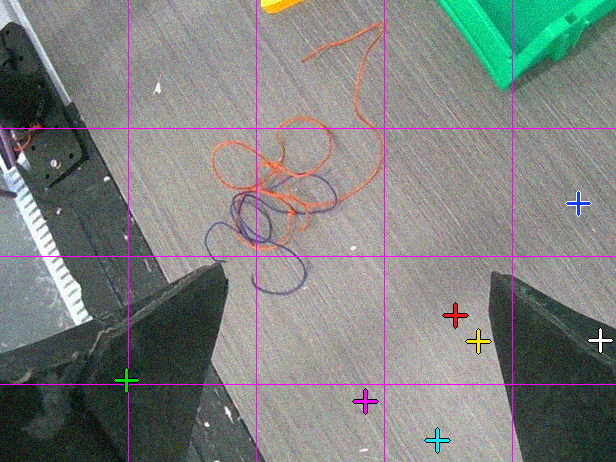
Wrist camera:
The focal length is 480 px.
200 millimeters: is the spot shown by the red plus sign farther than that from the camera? Yes.
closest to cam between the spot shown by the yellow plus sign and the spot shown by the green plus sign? The spot shown by the green plus sign.
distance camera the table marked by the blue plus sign 372 millimeters.
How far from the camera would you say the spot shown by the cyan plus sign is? 413 millimeters.
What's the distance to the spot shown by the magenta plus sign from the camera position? 439 millimeters.
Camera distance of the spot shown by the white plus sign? 85 millimeters.
